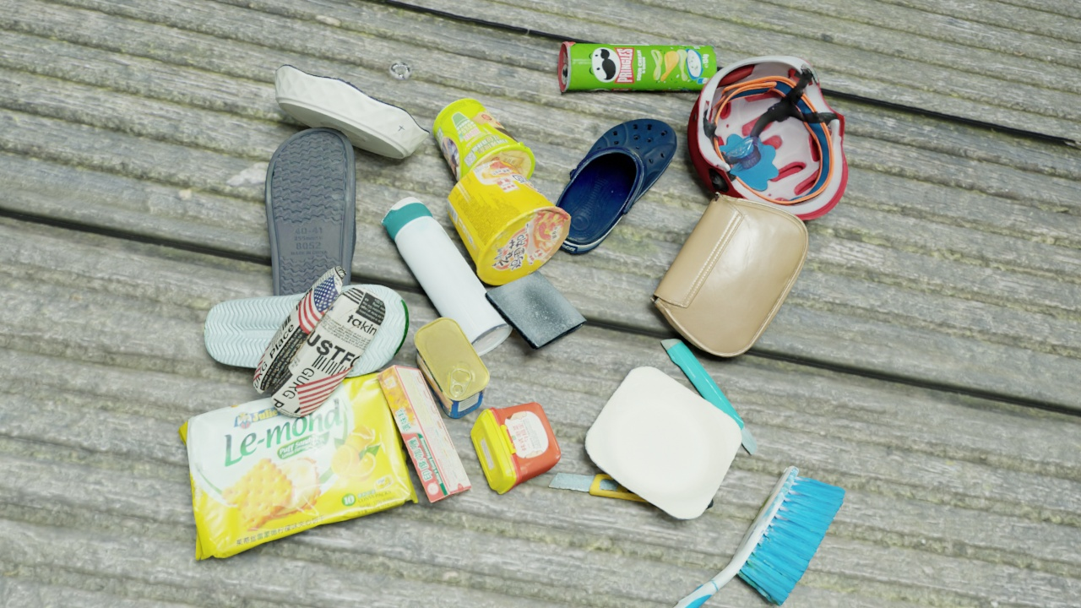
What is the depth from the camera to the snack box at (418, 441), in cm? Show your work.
Edge pixels: (395, 365), (451, 495)
Physical span parallel to the image plane ≈ 16.1 cm
Span in pixels = sqrt((451 - 395)^2 + (495 - 365)^2) = 142 px
Focal length ≈ 770 px
Distance = focal length * physical span / span in pixels = 770 * 16.1 / 142 = 87.3 cm
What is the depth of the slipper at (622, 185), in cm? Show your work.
Edge pixels: (669, 125), (560, 248)
Physical span parallel to the image plane ≈ 22.7 cm
Span in pixels = sqrt((669 - 560)^2 + (248 - 125)^2) = 164 px
Distance = focal length * physical span / span in pixels = 770 * 22.7 / 164 = 106.6 cm
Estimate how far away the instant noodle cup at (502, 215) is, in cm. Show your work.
Edge pixels: (456, 183), (544, 264)
Physical span parallel to the image plane ≈ 15.5 cm
Span in pixels = sqrt((544 - 456)^2 + (264 - 183)^2) = 120 px
Distance = focal length * physical span / span in pixels = 770 * 15.5 / 120 = 99.5 cm
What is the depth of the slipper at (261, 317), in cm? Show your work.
Edge pixels: (203, 330), (408, 330)
Physical span parallel to the image plane ≈ 24.0 cm
Span in pixels = 408 - 203 = 205 px
Distance = focal length * physical span / span in pixels = 770 * 24.0 / 205 = 90.1 cm
